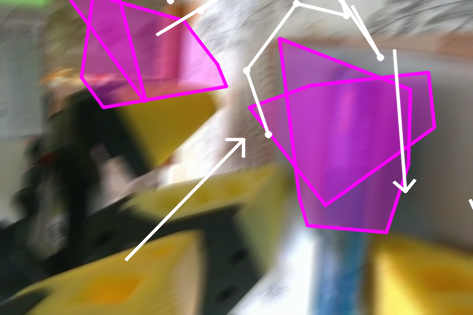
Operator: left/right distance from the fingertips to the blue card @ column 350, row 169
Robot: Right 0.017 m.
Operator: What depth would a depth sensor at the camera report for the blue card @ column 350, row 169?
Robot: Around 0.087 m.
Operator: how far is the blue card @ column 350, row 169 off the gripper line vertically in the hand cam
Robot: Up 0.023 m.
